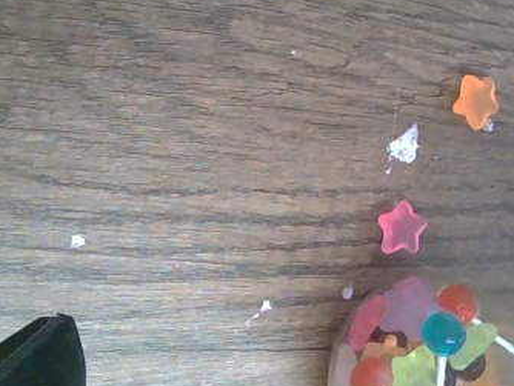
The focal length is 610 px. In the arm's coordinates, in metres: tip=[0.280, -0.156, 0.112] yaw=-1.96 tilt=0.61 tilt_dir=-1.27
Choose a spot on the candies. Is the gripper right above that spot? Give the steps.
Candies: at (423, 348)
Going straight down, the gripper lands at: (142, 226)
Offset right in the image ≈ 0.083 m
Offset up in the image ≈ -0.044 m
Image right, in the arm's axes = (cos(yaw), sin(yaw)) = (cos(-1.96), sin(-1.96)) = (-0.379, -0.925)
Image up, in the arm's axes = (-sin(yaw), cos(yaw)) = (0.925, -0.379)
Move = offset right * image right + offset up * image up = 0.083 * (-0.379, -0.925) + (-0.044) * (0.925, -0.379) = (-0.072, -0.060) m
Goal = tip + move = (0.280, -0.156) + (-0.072, -0.060) = (0.208, -0.216) m
Length of the move = sqrt((-0.072)^2 + (-0.060)^2) = 0.094 m
Lined up (within 0.02 m)? 0.094 >= 0.02, so no
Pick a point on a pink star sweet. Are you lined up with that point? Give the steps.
Pink star sweet: at (400, 226)
Going straight down, the gripper lands at: (142, 226)
Offset right in the image ≈ 0.096 m
Offset up in the image ≈ -0.009 m
Image right, in the arm's axes = (cos(yaw), sin(yaw)) = (cos(-1.96), sin(-1.96)) = (-0.379, -0.925)
Image up, in the arm's axes = (-sin(yaw), cos(yaw)) = (0.925, -0.379)
Move = offset right * image right + offset up * image up = 0.096 * (-0.379, -0.925) + (-0.009) * (0.925, -0.379) = (-0.045, -0.085) m
Goal = tip + move = (0.280, -0.156) + (-0.045, -0.085) = (0.235, -0.241) m
Length of the move = sqrt((-0.045)^2 + (-0.085)^2) = 0.096 m
Lined up (within 0.02 m)? 0.096 >= 0.02, so no
